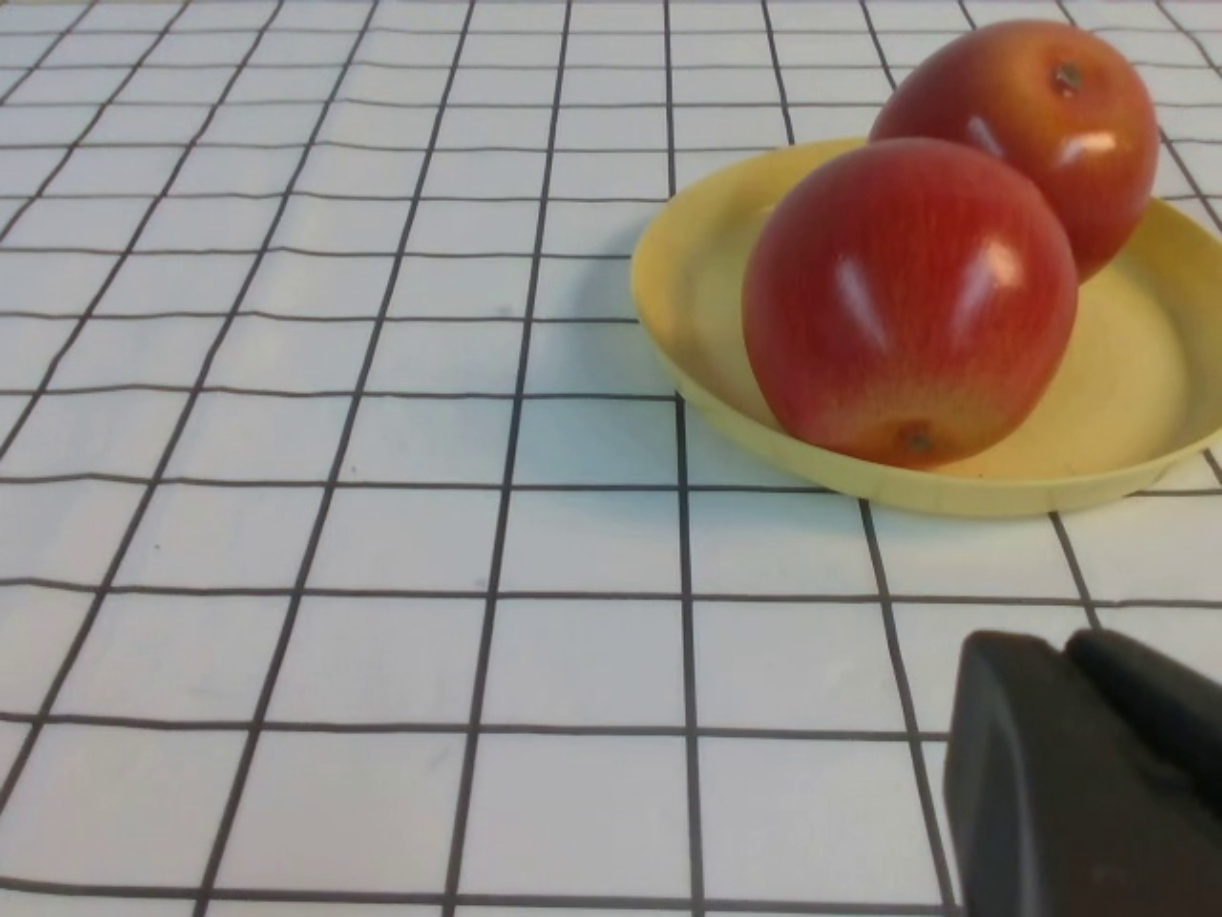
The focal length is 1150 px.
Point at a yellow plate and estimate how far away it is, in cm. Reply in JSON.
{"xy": [1131, 405], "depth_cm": 32.8}
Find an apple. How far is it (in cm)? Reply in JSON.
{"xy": [909, 277], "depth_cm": 26.3}
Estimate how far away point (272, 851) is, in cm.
23.3
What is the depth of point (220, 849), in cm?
23.4
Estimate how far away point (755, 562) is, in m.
0.29
